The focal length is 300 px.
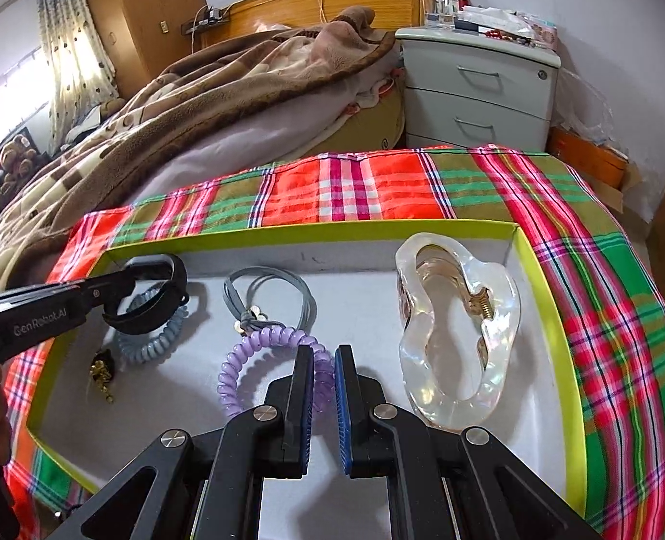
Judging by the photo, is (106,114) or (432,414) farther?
(106,114)

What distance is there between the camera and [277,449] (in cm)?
6.4

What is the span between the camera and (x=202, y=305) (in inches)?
6.53

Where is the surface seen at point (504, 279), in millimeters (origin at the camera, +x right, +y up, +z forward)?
(66, -3, 100)

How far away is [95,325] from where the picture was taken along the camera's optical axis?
16.0 cm

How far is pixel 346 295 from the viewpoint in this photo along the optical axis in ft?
0.515

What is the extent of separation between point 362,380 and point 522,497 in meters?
0.065

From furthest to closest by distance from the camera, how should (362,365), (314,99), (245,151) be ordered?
(314,99), (245,151), (362,365)

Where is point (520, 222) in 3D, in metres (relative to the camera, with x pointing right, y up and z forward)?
(0.131, 0.034, 0.175)

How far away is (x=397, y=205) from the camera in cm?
19.7

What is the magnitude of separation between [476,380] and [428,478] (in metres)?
0.082

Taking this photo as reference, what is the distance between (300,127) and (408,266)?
469mm

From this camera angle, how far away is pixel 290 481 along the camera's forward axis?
0.327 ft

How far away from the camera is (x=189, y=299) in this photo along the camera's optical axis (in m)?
0.167

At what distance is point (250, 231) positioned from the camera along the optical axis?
158mm

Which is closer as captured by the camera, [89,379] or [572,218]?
[89,379]

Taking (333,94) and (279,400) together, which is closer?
(279,400)

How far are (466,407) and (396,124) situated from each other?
791 mm

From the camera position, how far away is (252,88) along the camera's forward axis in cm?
47.0

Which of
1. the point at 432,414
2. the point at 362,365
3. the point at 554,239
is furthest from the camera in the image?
the point at 554,239

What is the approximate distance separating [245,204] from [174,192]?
0.106m

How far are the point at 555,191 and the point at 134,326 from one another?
322mm

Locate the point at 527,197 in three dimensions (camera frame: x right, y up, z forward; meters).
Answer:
(0.151, 0.057, 0.189)
